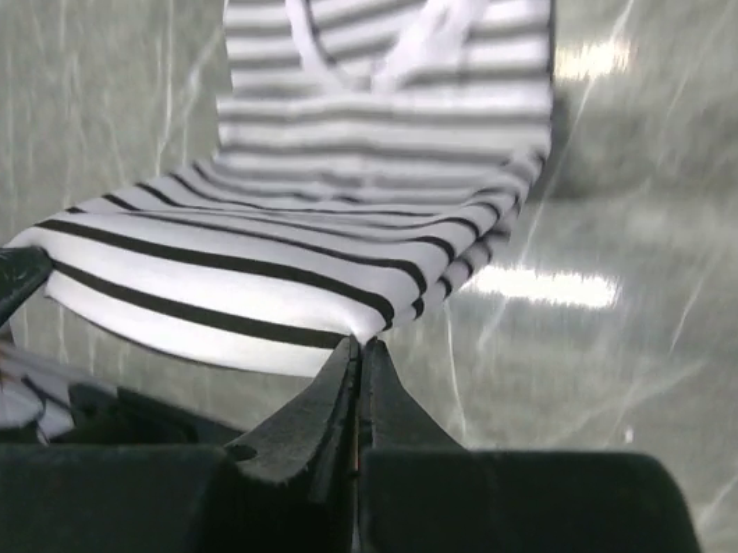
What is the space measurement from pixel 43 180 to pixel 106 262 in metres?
0.381

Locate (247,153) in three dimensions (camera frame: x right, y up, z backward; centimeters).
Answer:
(-7.7, 7.8, -35.0)

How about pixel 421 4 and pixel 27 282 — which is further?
pixel 421 4

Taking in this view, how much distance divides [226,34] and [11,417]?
0.612 m

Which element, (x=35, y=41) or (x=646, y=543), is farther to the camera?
(x=35, y=41)

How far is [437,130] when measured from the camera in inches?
10.88

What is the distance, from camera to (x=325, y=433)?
8.3cm

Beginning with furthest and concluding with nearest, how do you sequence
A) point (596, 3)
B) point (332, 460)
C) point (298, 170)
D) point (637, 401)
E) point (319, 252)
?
point (298, 170), point (637, 401), point (596, 3), point (319, 252), point (332, 460)

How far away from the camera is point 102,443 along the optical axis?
48.2 cm

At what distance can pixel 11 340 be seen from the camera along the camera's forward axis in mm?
669

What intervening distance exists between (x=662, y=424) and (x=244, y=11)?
326 mm

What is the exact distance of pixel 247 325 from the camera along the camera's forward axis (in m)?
0.176

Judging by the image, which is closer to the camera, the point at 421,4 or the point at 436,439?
the point at 436,439

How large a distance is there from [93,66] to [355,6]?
0.261 m

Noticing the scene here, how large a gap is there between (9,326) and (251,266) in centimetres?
63.0

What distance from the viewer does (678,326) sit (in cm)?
23.4

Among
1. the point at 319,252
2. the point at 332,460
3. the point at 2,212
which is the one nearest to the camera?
the point at 332,460

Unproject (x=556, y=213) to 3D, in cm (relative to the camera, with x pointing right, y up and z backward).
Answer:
(8.8, 2.9, -25.5)

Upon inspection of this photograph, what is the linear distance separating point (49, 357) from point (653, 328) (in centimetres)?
61.2

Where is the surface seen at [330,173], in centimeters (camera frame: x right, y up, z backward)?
(-2.2, 5.8, -31.3)

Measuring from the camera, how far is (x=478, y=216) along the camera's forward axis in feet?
0.710

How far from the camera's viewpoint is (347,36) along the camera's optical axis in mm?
299

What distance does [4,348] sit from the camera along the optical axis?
67.0 cm
